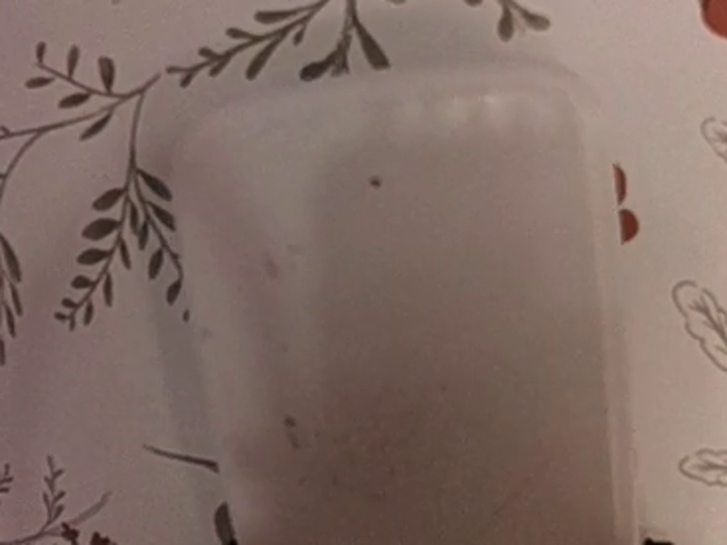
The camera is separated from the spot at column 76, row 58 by 0.103 meters.
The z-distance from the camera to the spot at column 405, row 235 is 0.084 meters.
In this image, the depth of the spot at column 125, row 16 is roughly 0.101 meters.
